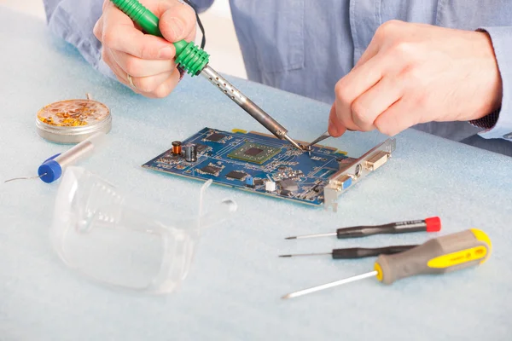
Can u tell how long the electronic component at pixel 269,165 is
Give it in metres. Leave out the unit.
0.204
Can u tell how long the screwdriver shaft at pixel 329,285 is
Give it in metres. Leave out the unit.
0.071
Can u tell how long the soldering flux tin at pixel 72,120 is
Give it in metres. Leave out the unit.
0.071
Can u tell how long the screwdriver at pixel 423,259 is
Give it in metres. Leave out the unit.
0.156
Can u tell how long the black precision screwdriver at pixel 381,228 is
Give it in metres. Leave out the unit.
0.119
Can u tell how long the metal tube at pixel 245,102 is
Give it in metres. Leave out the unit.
0.103
